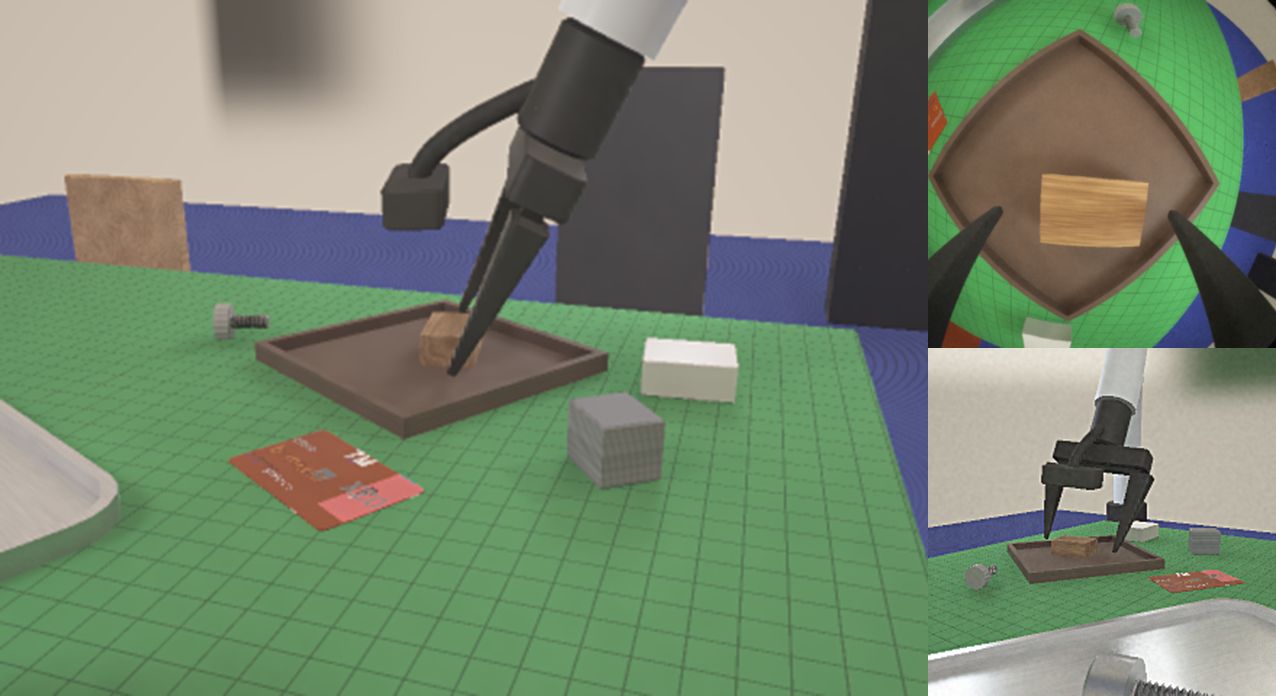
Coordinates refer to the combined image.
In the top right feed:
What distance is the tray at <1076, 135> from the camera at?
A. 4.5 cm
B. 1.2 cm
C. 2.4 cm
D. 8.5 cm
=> D.
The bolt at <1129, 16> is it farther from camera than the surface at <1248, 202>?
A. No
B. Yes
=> A.
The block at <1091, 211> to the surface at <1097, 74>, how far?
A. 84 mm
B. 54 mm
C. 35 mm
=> A.
